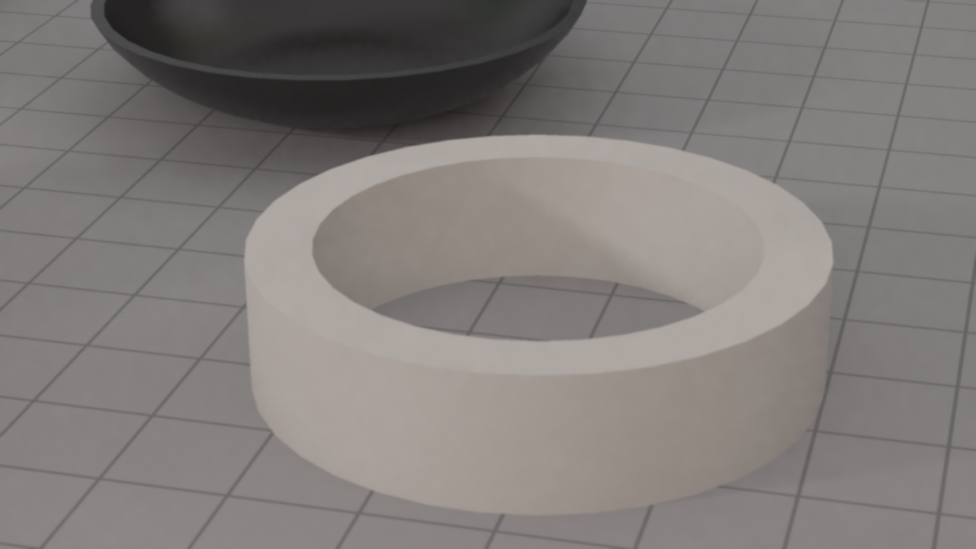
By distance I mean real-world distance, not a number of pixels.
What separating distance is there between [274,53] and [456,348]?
0.20m

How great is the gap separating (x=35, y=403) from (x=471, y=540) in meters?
0.09

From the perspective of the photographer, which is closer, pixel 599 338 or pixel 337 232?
pixel 599 338

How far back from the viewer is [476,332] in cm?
39.1

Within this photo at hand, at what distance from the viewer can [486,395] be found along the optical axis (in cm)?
32.6

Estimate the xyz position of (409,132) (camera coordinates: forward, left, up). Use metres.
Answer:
(0.481, 0.017, 0.031)

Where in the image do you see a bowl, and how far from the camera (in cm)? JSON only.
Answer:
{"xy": [334, 51], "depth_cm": 51.9}

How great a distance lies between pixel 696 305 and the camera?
0.40m

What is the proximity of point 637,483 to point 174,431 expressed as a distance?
0.08 metres

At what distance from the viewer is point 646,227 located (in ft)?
1.32

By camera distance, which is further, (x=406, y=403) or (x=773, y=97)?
(x=773, y=97)

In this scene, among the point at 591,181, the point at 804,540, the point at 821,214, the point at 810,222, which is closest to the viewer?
the point at 804,540

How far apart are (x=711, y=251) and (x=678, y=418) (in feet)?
0.22

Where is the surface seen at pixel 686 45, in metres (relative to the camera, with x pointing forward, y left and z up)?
(0.534, -0.048, 0.056)

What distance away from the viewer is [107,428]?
0.36 m

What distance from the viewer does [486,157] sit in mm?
403

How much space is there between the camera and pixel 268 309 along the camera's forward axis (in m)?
0.35

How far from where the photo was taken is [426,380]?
327 mm
